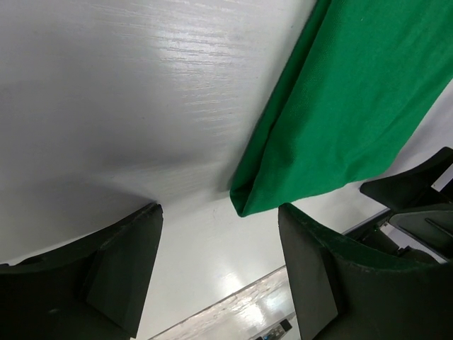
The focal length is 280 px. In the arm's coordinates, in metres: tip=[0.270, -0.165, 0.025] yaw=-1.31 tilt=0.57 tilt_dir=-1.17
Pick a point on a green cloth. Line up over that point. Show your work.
Green cloth: pixel (369, 67)
Spot straight below the gripper: (204, 186)
Gap right in the picture ≈ 0.100 m
Gap up in the picture ≈ 0.050 m
Picture right, in the arm's axes = (cos(yaw), sin(yaw)) = (cos(-1.31), sin(-1.31)) = (0.258, -0.966)
Picture up, in the arm's axes = (-sin(yaw), cos(yaw)) = (0.966, 0.258)
Move = gap right · picture right + gap up · picture up = 0.100 · (0.258, -0.966) + 0.050 · (0.966, 0.258) = (0.074, -0.084) m
New position = tip + move = (0.270, -0.165) + (0.074, -0.084) = (0.344, -0.249) m
Distance to move = √(0.074² + (-0.084)²) = 0.112 m
Lined up to begin with (within 0.02 m)? 0.112 ≥ 0.02, so no
